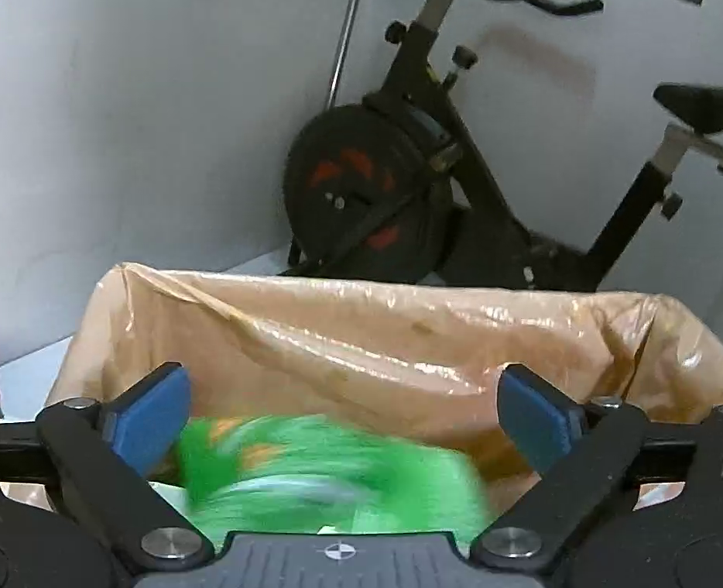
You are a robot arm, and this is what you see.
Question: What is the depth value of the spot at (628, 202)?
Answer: 103 cm

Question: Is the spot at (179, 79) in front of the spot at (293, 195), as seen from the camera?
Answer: yes

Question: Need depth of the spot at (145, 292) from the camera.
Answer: 23 cm

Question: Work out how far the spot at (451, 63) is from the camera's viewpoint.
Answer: 120 cm

